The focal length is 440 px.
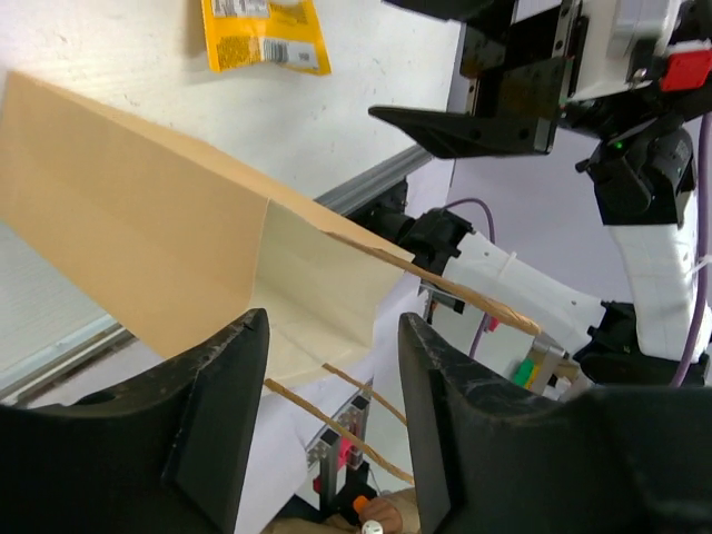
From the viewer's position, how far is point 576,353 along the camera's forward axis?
1.721ft

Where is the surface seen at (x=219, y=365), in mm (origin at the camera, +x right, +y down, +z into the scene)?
(-28, 21, 96)

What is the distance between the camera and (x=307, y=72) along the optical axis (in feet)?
1.316

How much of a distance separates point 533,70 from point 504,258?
0.317m

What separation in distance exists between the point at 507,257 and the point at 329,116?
0.289m

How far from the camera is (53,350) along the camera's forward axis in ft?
1.099

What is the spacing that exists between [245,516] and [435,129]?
0.725 meters

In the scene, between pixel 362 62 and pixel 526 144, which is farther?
pixel 362 62

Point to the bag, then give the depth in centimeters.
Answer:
(167, 238), 18.2 centimeters

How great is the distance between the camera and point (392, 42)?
53.7 cm

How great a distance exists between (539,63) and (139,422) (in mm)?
309

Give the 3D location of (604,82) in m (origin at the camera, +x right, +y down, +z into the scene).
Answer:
(0.149, -0.109, 0.250)

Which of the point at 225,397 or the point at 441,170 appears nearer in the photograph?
the point at 225,397

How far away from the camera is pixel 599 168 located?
34.9 cm

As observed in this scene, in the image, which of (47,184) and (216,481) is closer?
(216,481)

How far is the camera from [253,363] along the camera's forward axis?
0.127 m

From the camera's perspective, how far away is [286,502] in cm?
95.1

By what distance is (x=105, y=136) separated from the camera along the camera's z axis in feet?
0.662
